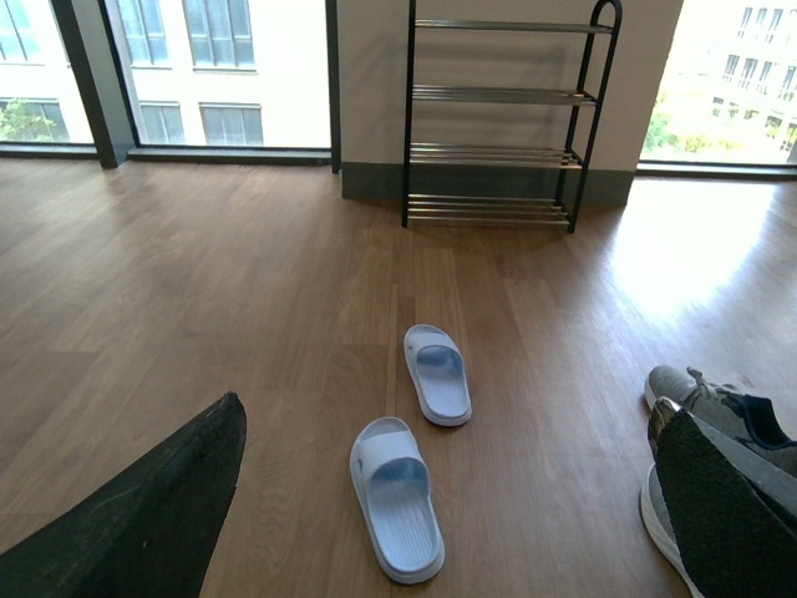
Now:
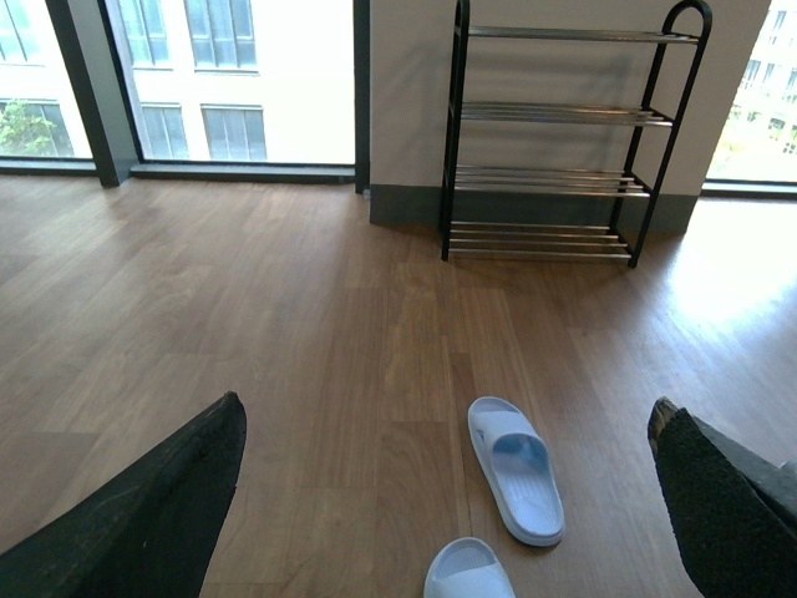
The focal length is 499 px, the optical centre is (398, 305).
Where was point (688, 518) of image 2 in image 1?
on the gripper
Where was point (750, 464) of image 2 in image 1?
on the gripper
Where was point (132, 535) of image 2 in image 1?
on the gripper
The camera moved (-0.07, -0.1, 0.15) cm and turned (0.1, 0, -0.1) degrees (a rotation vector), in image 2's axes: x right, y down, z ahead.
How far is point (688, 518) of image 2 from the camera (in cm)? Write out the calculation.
In image 1: it moves with the camera, so can't triangulate
Estimated depth ≈ 8.3 cm
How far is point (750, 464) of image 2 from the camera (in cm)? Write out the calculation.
In image 1: it moves with the camera, so can't triangulate
Estimated depth ≈ 7.7 cm
